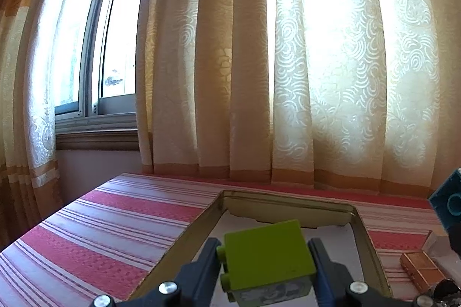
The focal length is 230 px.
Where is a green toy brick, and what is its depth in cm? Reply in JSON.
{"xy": [269, 263], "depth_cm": 9.8}
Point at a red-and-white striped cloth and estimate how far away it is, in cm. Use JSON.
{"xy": [101, 244], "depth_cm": 25.4}
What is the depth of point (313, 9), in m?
0.389
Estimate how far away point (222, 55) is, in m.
0.411
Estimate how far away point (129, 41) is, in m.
0.587
